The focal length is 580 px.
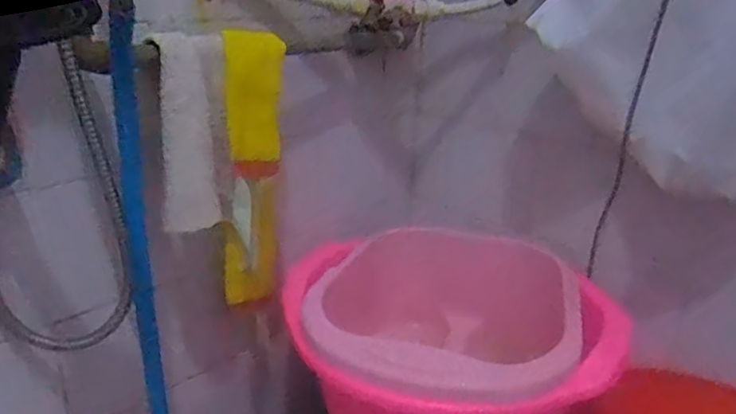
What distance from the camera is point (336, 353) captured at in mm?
611

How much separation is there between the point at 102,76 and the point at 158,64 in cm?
5.7

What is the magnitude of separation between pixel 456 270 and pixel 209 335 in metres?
0.361

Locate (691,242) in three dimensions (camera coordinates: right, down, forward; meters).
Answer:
(0.421, 0.046, 0.759)

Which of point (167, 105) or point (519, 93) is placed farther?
point (519, 93)

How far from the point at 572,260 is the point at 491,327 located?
0.547 ft

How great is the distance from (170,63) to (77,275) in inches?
10.20

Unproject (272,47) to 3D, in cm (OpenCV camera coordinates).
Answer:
(-10.3, -17.1, 62.5)

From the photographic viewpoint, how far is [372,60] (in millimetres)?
836

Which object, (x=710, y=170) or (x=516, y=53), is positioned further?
(x=516, y=53)

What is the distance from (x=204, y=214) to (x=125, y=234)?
0.269 feet

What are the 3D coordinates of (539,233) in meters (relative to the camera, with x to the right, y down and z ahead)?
(0.276, 0.043, 0.938)

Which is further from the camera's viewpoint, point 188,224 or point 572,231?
point 572,231

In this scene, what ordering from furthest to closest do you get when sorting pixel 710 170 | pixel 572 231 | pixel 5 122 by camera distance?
pixel 572 231 > pixel 710 170 > pixel 5 122

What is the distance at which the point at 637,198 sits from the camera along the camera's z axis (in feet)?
2.576

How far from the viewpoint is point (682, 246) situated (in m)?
0.773

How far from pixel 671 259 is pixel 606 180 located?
0.450ft

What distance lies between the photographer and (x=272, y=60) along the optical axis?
62.8cm

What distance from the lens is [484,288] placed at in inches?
34.32

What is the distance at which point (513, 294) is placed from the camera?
2.836 feet

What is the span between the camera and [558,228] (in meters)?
0.908

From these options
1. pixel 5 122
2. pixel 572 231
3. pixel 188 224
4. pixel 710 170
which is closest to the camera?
pixel 5 122

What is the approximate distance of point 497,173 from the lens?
950 mm
